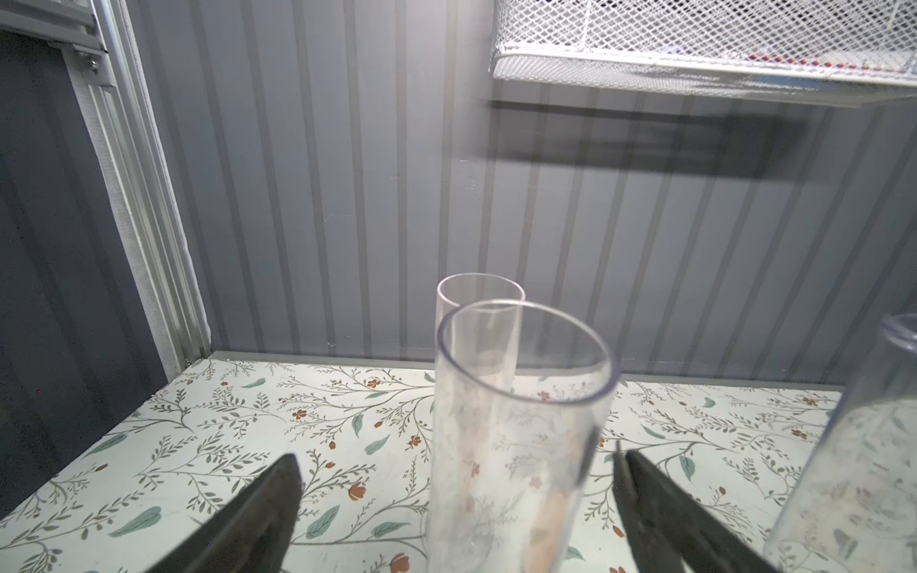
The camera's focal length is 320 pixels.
Align with the floral cloth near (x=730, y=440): left or right? right
